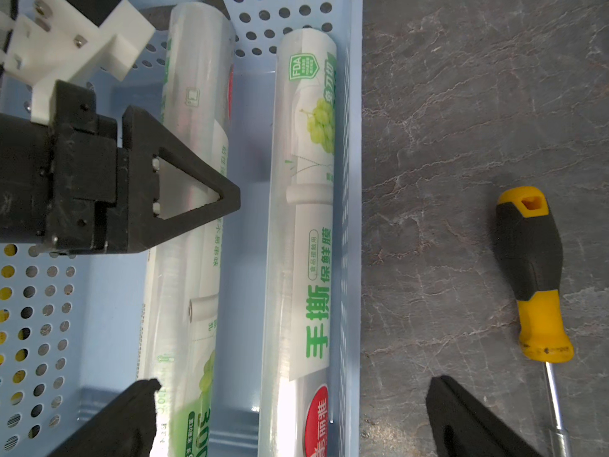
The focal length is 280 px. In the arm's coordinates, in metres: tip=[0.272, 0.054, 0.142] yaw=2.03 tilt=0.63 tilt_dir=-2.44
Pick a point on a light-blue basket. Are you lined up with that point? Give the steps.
Light-blue basket: at (97, 306)
Going straight down, the gripper lands at: (314, 346)
Offset right in the picture ≈ -0.208 m
Offset up in the picture ≈ 0.018 m
Picture right, in the arm's axes = (cos(yaw), sin(yaw)) = (cos(2.03), sin(2.03)) = (-0.443, 0.896)
Picture up, in the arm's axes = (-sin(yaw), cos(yaw)) = (-0.896, -0.443)
Move = offset right * picture right + offset up * picture up = -0.208 * (-0.443, 0.896) + 0.018 * (-0.896, -0.443) = (0.076, -0.194) m
Goal = tip + move = (0.272, 0.054) + (0.076, -0.194) = (0.348, -0.140) m
Length of the move = sqrt(0.076^2 + (-0.194)^2) = 0.208 m
Lined up (within 0.02 m)? 0.208 >= 0.02, so no
